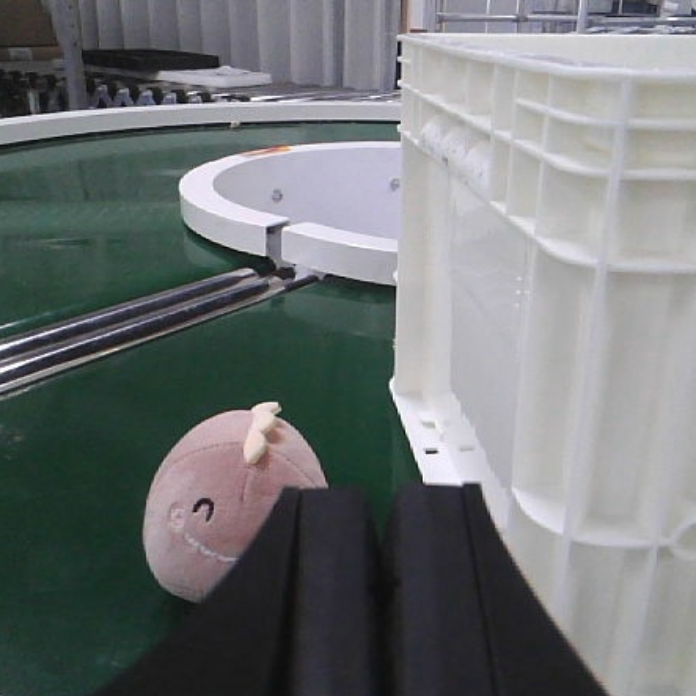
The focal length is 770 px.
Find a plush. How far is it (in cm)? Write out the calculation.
Location: (217, 503)
Edge pixels: (146, 559), (292, 427)
Size in pixels = sqrt((292 - 146)**2 + (559 - 427)**2) = 197 px
Physical size ~ 7.9 cm
Depth = focal length * physical size / size in pixels = 770 * 7.9 / 197 = 30.9 cm
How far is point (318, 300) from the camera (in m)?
0.676
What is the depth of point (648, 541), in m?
0.245
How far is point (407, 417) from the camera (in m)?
0.468
